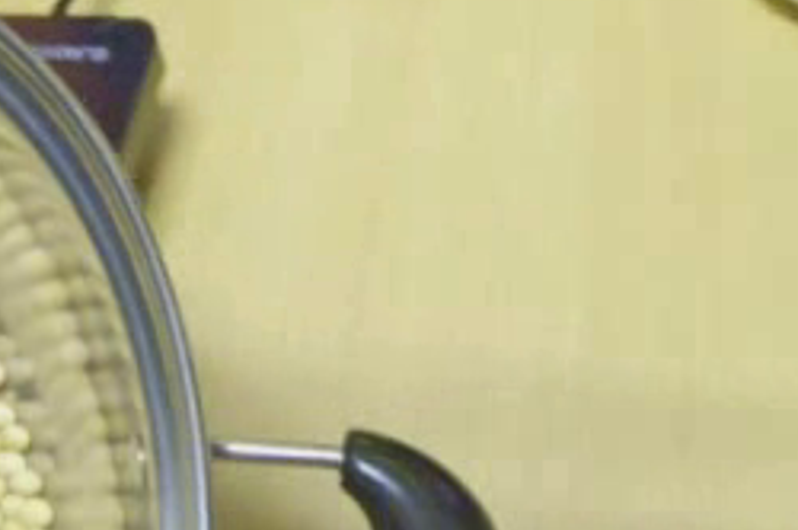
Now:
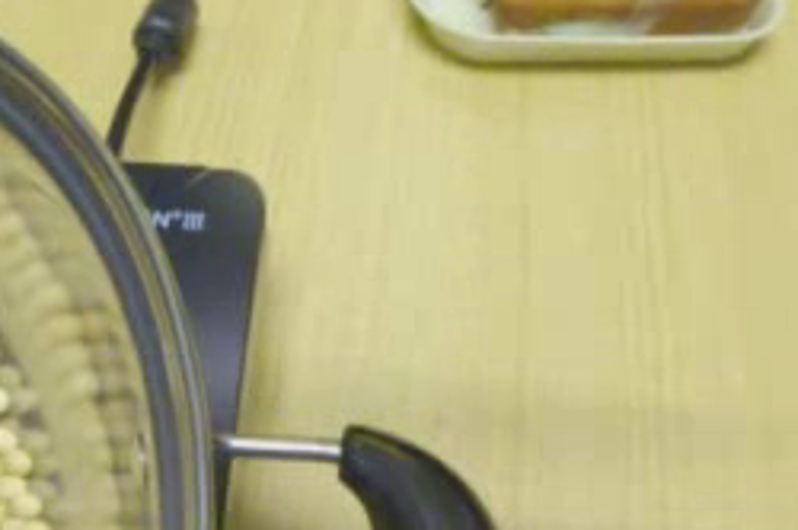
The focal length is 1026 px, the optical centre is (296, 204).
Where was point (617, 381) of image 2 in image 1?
[457, 201]
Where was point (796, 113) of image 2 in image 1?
out of view
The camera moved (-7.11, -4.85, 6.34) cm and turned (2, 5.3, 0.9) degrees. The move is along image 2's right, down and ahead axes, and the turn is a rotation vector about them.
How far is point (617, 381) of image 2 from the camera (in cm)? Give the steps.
In image 1: (457, 201)
Lens distortion: too large to triangulate
Depth ≈ 28.6 cm
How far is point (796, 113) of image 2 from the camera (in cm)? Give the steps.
In image 1: out of view, so can't triangulate
Depth ≈ 35.2 cm
